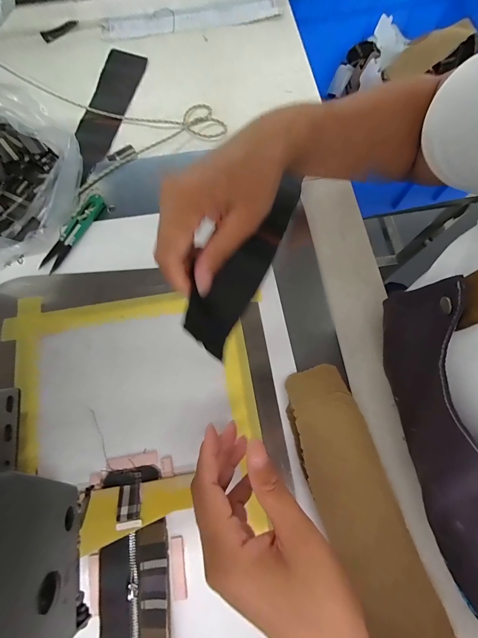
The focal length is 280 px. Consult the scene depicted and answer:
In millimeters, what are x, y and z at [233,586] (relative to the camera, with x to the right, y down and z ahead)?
(-3, 149, 159)

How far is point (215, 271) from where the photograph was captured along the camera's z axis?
0.217 m

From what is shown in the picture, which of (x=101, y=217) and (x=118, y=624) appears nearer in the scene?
(x=118, y=624)

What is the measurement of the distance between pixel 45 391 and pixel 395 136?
425mm

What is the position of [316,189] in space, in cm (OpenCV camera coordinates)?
(9.2, -15.3, 33.6)

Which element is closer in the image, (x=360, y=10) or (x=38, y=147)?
(x=38, y=147)

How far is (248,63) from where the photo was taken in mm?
429

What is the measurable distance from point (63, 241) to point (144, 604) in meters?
0.353

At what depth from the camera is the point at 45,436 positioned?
267 mm

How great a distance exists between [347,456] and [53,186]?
414mm

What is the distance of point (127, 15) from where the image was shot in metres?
0.457

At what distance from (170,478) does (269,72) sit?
1.808 feet

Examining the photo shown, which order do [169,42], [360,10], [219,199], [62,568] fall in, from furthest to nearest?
[360,10] → [169,42] → [219,199] → [62,568]

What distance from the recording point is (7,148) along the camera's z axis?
13.05 inches

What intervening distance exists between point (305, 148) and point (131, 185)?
0.739 feet

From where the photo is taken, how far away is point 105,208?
0.337 m

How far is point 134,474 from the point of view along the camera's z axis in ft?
0.840

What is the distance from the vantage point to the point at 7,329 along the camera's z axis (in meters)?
0.295

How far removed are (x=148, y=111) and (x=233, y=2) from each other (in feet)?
0.858

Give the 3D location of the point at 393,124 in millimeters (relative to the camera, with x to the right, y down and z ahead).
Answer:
(150, -189, 277)

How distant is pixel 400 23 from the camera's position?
1.821ft

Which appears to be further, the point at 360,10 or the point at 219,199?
the point at 360,10

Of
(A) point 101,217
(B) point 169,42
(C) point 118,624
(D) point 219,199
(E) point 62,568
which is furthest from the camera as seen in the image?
(B) point 169,42
